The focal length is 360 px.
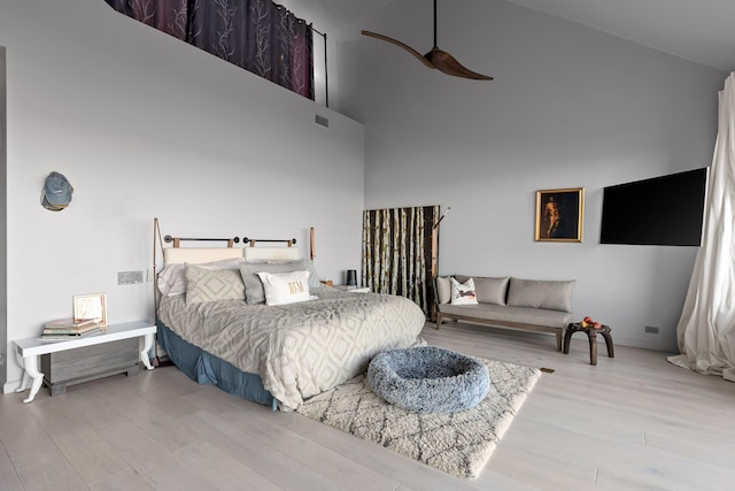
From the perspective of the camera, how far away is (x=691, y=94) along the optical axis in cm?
365

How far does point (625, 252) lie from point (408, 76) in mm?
3836

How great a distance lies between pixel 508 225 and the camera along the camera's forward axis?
480 cm

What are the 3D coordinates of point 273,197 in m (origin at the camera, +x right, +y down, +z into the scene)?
(-1.22, -0.63, 4.70)

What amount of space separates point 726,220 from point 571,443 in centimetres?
264

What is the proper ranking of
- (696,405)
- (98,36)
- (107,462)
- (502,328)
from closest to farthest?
(107,462) → (696,405) → (98,36) → (502,328)

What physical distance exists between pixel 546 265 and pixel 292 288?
3147 mm

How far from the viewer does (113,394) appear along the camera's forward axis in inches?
105

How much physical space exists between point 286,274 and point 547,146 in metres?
3.51

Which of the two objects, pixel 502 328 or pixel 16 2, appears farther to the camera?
pixel 502 328

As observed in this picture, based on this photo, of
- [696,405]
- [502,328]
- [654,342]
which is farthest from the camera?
[502,328]

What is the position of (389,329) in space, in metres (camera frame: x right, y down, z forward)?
(0.20, 0.75, 3.23)

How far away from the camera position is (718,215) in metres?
3.24

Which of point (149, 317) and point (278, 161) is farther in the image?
point (278, 161)

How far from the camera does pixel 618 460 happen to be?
1922 millimetres

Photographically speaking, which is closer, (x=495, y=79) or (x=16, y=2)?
(x=16, y=2)

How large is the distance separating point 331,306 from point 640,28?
148 inches

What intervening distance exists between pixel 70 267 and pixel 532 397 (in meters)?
3.79

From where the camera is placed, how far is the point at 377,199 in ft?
19.8

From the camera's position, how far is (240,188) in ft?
14.0

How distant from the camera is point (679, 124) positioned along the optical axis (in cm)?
372

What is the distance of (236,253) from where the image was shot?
4137 millimetres

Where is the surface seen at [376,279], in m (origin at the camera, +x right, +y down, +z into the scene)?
(0.14, 0.57, 5.97)
